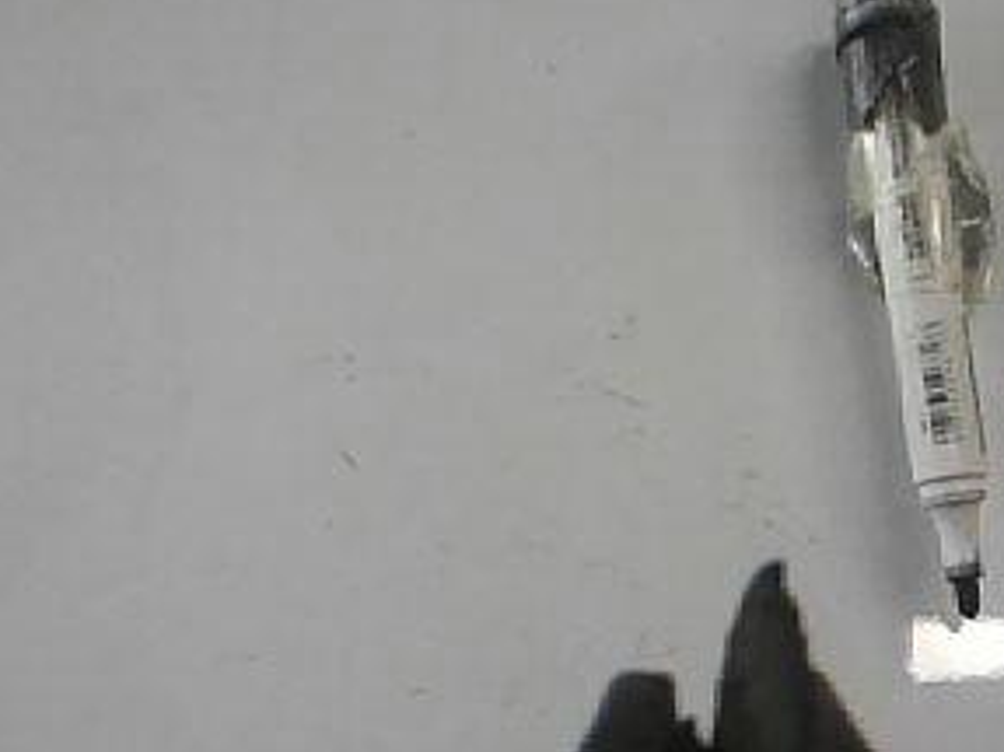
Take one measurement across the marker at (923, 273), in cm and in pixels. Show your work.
True span ~ 2.3 cm
Edges: (869, 278), (987, 268)
Apparent span = sqrt((987 - 869)**2 + (278 - 268)**2) = 118 px
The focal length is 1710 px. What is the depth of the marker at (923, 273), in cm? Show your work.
Distance = focal length * true span / apparent span = 1710 * 2.3 / 118 = 33.3 cm
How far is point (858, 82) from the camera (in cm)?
33.7
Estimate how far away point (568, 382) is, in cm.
35.3
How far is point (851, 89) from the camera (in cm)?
34.0
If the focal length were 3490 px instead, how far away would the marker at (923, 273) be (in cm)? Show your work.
Distance = focal length * true span / apparent span = 3490 * 2.3 / 118 = 68.0 cm
